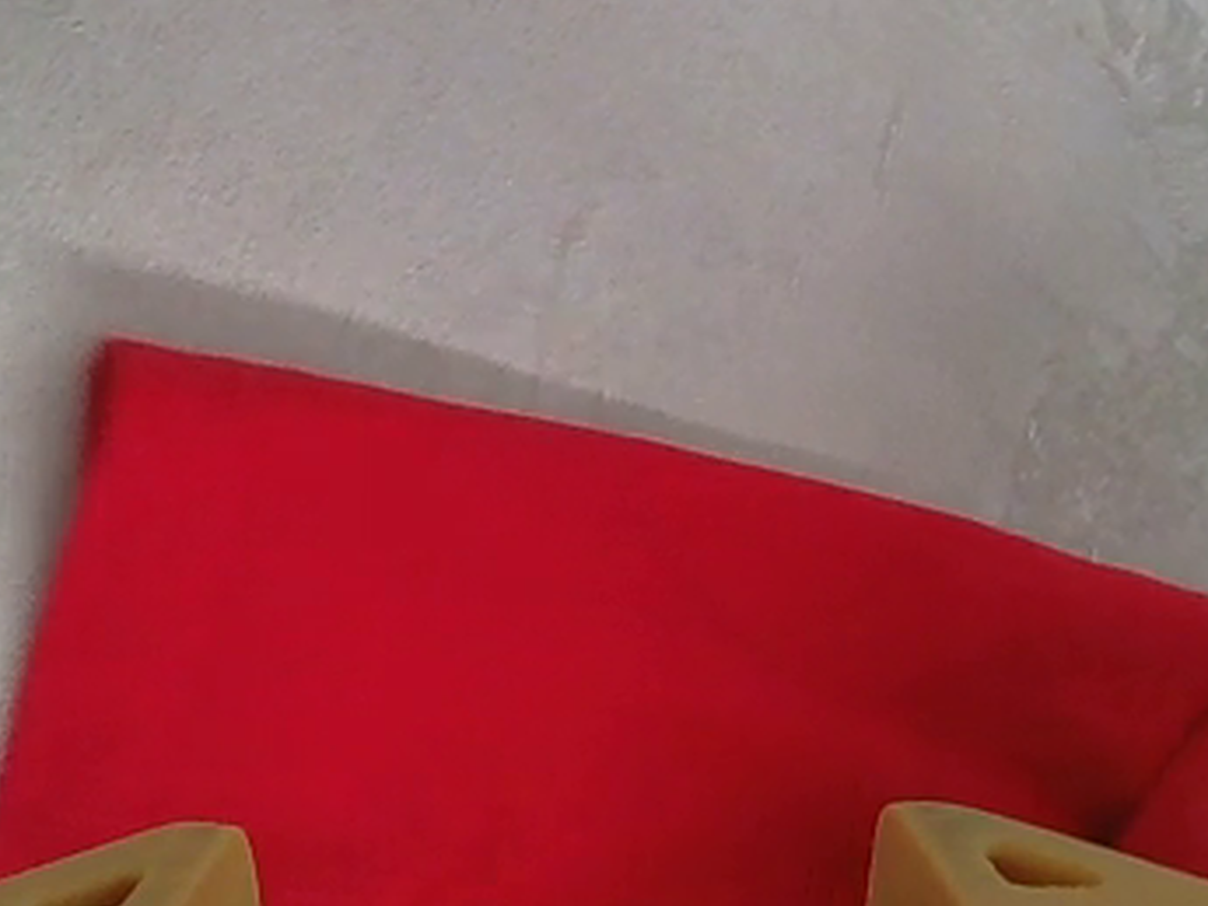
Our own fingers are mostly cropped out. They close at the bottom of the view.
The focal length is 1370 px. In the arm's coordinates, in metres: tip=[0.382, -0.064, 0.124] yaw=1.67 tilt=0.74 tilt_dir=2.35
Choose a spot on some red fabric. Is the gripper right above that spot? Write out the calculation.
Red fabric: pixel (558, 711)
Where the gripper would land: (93, 624)
Offset right in the picture: about 0.068 m
Offset up in the picture: about -0.019 m
Picture right, in the arm's axes = (cos(yaw), sin(yaw)) = (cos(1.67), sin(1.67)) = (-0.099, 0.995)
Picture up, in the arm's axes = (-sin(yaw), cos(yaw)) = (-0.995, -0.099)
Move = offset right * picture right + offset up * picture up = 0.068 * (-0.099, 0.995) + (-0.019) * (-0.995, -0.099) = (0.012, 0.070) m
Target = tip + move = (0.382, -0.064) + (0.012, 0.070) = (0.394, 0.006) m
Length of the move = sqrt(0.012^2 + 0.070^2) = 0.071 m
Lined up (within 0.02 m)? 0.071 >= 0.02, so no
